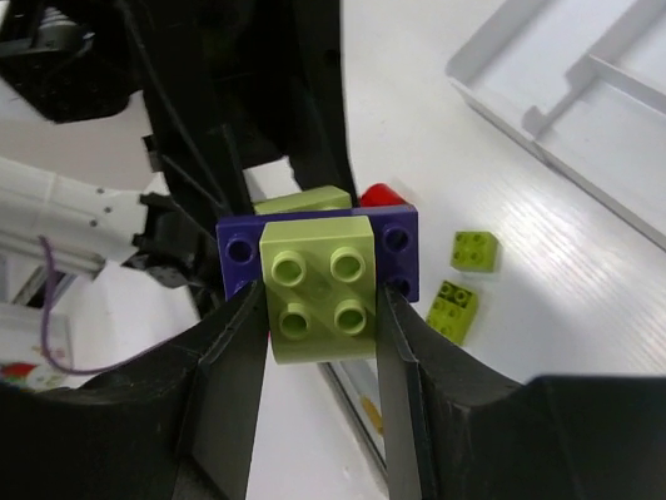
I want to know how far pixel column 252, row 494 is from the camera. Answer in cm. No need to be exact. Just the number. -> 50
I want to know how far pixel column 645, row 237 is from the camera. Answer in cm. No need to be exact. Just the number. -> 35
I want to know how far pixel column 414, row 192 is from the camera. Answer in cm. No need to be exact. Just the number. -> 49
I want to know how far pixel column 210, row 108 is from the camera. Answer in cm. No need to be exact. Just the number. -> 17
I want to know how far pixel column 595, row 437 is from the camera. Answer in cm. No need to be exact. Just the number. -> 3
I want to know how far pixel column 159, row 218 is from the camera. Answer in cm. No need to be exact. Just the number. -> 51
